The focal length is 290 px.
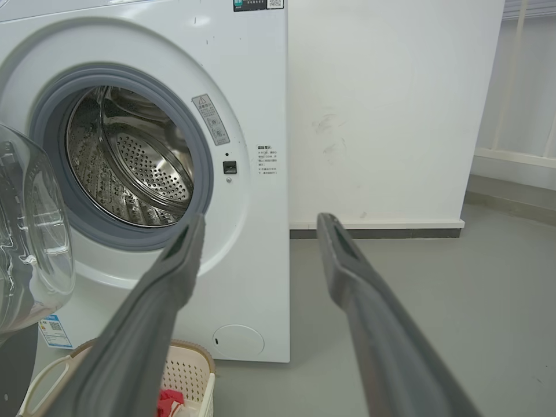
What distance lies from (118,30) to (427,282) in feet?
3.345

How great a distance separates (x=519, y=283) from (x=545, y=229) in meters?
0.481

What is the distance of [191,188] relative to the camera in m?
0.895

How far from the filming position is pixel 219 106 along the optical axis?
0.439m

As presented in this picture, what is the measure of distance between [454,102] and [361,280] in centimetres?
111.9

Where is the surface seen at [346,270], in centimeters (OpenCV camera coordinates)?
(2.0, 1.9, 8.8)

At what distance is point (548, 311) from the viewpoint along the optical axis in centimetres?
81.6

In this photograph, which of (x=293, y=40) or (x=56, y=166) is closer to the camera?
(x=56, y=166)

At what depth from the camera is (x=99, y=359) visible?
0.056 metres

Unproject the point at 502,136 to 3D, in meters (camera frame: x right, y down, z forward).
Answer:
(1.105, -0.354, 1.464)

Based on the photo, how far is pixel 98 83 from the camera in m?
0.425

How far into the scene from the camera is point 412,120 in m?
1.002

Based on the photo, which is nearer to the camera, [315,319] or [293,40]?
[315,319]

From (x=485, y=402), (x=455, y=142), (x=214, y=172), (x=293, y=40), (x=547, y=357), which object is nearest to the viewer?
(x=214, y=172)

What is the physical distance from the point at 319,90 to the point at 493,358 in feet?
2.880

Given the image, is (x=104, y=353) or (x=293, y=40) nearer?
(x=104, y=353)

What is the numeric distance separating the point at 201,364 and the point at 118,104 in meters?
0.729

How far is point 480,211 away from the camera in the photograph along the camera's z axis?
4.515 feet

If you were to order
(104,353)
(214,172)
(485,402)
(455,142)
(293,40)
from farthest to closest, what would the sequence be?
1. (455,142)
2. (293,40)
3. (485,402)
4. (214,172)
5. (104,353)

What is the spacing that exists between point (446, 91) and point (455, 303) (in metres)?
0.668

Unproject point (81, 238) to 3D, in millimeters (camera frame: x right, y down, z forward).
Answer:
(-401, 61, 550)

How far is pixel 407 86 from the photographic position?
95.9cm

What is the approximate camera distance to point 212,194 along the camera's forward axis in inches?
19.81
